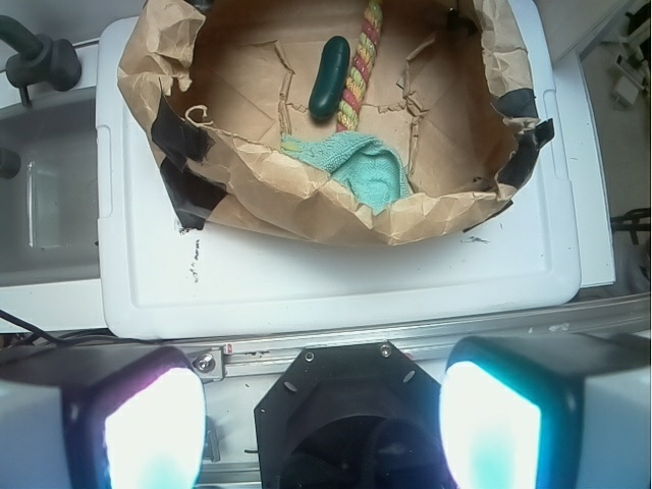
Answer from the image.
1. If you measured straight from pixel column 36, row 115 to pixel column 596, row 275 with a ruler, what would you get? A rough figure will do.
Somewhere around 0.56 m.
2. Would you say pixel column 171, row 250 lies more than 0.6 m from where the camera is? True or false?
False.
3. How far does the camera sit from pixel column 330, row 53? A rough figure will do.
0.28 m from the camera.
4. From where this photo was taken, how far away is pixel column 596, row 275? A rough figure will do.
0.28 m, roughly.
5. For this image, determine the depth of pixel column 219, row 44. A rough figure will do.
Somewhere near 0.29 m.
